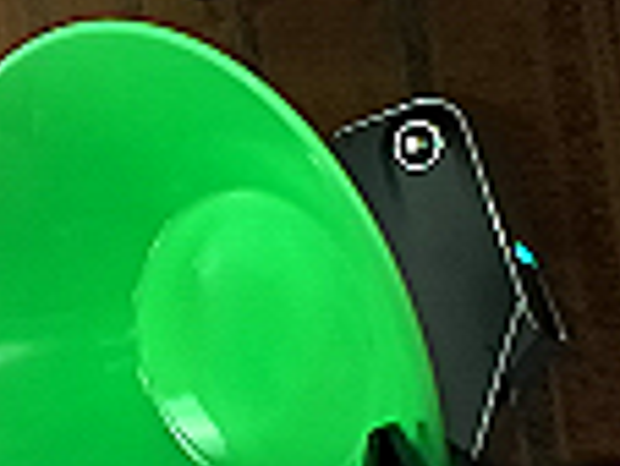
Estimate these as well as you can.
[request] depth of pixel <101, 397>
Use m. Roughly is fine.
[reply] It's 0.18 m away.
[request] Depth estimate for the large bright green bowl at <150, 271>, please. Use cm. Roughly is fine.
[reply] Depth: 19 cm.
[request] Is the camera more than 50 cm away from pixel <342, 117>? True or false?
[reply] true
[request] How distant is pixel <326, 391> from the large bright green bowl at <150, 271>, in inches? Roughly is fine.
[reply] Somewhere around 3 in.
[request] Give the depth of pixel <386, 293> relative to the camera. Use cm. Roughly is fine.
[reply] The camera is 11 cm from pixel <386, 293>.
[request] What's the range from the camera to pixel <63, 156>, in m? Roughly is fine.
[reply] Its depth is about 0.16 m.
